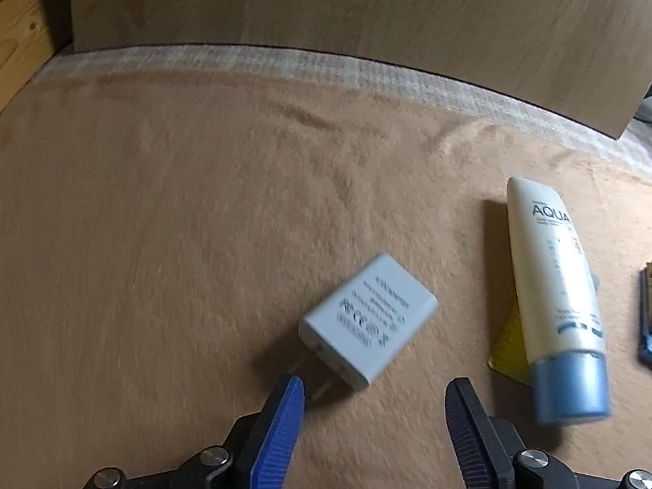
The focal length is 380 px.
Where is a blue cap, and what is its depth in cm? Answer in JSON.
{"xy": [569, 382], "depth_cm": 14.5}
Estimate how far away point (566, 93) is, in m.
0.292
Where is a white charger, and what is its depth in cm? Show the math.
Position in the image: (360, 326)
Endpoints: (336, 290), (400, 348)
Span in pixels = √((400 − 336)² + (348 − 290)²) = 86 px
Real span ≈ 3.4 cm
Distance = focal length × real span / span in pixels = 380 × 3.4 / 86 = 15.0 cm
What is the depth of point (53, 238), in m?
0.147
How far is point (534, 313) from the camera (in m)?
0.167
